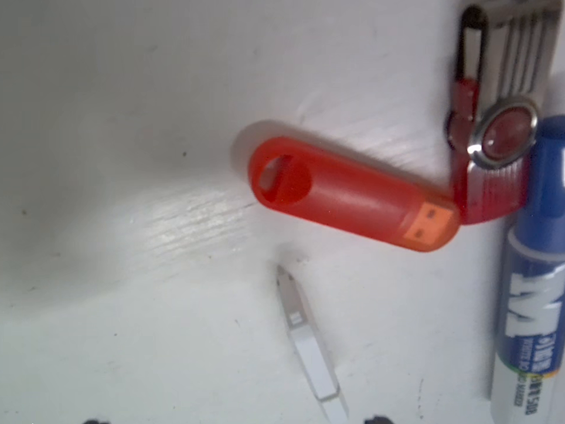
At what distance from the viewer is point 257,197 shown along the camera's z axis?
0.325 ft

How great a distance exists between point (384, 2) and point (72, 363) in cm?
13.1

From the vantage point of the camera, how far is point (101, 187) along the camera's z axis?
3.76 inches

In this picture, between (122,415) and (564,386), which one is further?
(564,386)

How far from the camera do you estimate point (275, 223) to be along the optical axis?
0.112m

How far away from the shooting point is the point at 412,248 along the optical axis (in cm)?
11.9

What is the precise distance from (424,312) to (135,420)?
0.363 ft

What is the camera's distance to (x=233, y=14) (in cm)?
8.3

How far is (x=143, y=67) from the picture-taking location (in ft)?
0.277

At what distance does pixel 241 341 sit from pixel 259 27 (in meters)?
0.091

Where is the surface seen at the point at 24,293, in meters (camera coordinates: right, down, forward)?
(-0.074, 0.022, 0.105)

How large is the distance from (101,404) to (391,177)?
0.394ft

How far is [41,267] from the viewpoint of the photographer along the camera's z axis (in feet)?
0.336

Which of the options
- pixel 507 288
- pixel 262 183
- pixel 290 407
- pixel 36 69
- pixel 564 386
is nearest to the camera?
pixel 36 69

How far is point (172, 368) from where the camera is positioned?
13.2 centimetres

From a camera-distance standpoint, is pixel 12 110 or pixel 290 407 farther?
pixel 290 407

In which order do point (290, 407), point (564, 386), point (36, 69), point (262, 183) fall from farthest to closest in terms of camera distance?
1. point (564, 386)
2. point (290, 407)
3. point (262, 183)
4. point (36, 69)

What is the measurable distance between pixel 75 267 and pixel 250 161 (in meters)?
0.056

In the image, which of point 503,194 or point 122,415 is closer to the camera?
point 503,194

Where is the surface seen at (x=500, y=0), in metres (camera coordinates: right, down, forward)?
(0.046, -0.042, 0.090)

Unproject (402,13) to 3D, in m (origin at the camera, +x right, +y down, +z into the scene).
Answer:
(0.026, -0.041, 0.091)

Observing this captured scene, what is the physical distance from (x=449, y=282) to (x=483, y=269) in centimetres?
1.2

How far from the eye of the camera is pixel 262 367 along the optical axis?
14.1 cm
